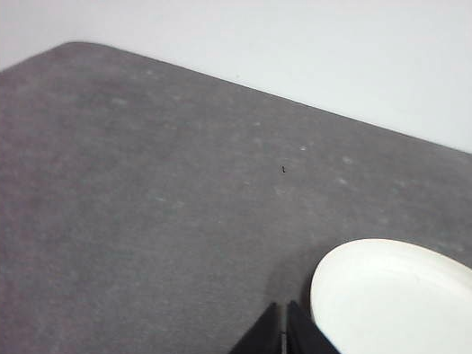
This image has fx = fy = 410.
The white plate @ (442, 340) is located 9.4 in from the end effector's fingertips.
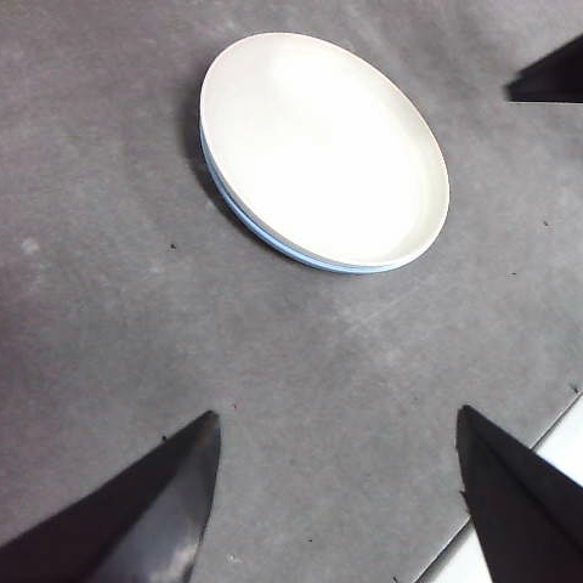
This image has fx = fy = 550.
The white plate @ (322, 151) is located 13.9 in from the end effector's fingertips.
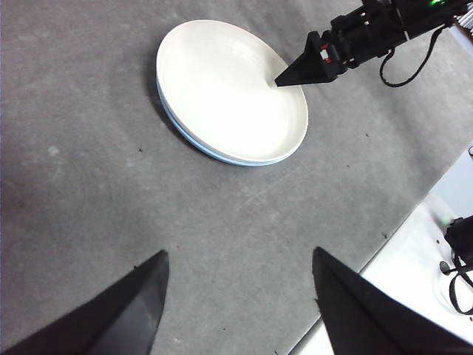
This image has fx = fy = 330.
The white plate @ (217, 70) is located 14.7 in from the end effector's fingertips.
